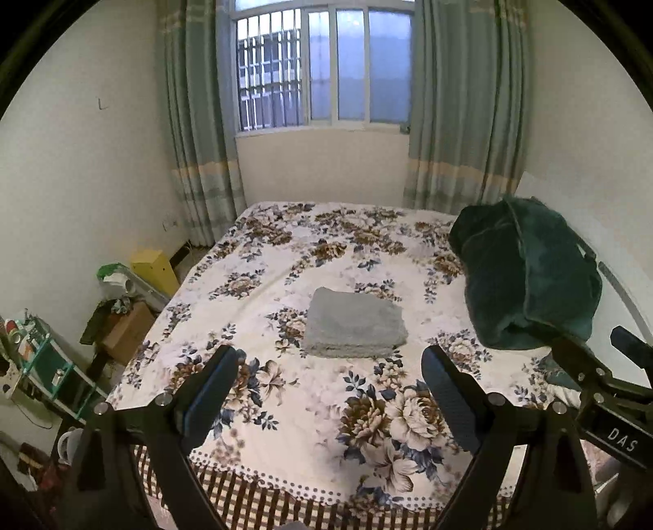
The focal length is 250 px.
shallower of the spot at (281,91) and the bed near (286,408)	the bed near (286,408)
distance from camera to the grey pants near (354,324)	32.1 in
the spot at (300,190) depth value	71.9 in
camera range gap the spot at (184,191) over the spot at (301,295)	31.7 in
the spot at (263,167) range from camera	69.3 in
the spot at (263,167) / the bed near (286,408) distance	67.3 in
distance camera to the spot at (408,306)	34.6 in
